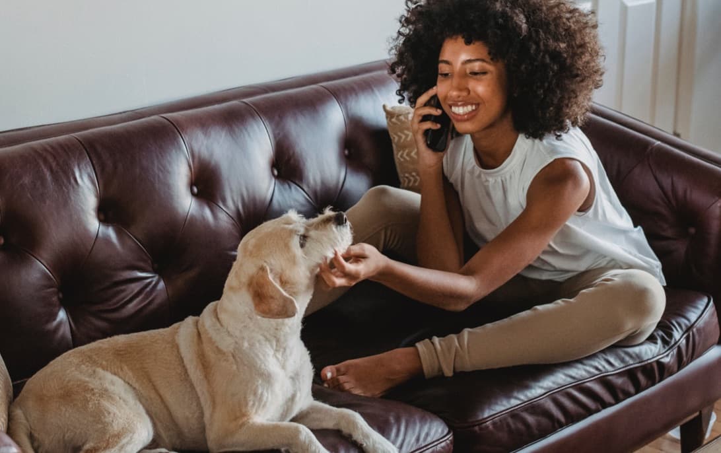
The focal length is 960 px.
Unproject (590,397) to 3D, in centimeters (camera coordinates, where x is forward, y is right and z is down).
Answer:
(215, 51, 38)

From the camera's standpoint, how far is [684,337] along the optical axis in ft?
7.64

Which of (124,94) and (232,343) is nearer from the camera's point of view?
(232,343)

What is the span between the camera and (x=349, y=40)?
3096 mm

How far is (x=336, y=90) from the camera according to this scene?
104 inches

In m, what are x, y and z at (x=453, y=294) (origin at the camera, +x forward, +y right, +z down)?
(2.20, 0.21, 0.16)

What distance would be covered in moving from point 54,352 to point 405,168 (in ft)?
3.45

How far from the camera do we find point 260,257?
1810mm

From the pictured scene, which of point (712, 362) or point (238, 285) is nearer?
point (238, 285)

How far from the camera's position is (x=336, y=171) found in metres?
2.55

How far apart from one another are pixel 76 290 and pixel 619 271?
1.26 m

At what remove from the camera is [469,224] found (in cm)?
251

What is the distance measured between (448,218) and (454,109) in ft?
0.93

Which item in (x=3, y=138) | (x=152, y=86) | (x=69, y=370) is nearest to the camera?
(x=69, y=370)

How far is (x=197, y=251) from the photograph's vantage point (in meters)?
2.25

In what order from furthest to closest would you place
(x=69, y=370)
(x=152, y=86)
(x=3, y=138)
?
(x=152, y=86)
(x=3, y=138)
(x=69, y=370)

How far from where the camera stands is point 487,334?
2168mm

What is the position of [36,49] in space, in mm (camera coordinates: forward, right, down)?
(2400, -807, -442)

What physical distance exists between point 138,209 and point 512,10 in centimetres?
99

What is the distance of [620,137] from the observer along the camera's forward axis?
2732mm

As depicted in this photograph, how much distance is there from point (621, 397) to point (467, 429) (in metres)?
0.46

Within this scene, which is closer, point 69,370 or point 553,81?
point 69,370

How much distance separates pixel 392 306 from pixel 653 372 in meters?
0.65
